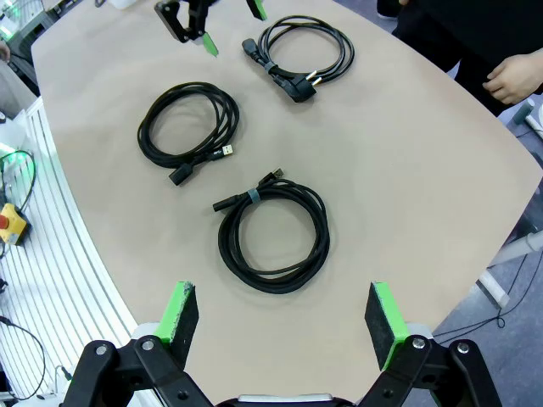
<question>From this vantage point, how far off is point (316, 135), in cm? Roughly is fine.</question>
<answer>About 41 cm</answer>
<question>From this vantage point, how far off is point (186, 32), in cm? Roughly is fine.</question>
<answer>About 31 cm</answer>
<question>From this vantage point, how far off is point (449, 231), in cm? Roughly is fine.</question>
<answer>About 34 cm</answer>
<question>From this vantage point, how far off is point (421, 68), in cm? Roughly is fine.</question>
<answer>About 42 cm</answer>
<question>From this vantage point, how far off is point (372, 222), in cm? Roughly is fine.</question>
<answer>About 36 cm</answer>
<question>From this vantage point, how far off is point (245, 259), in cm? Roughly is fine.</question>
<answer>About 36 cm</answer>
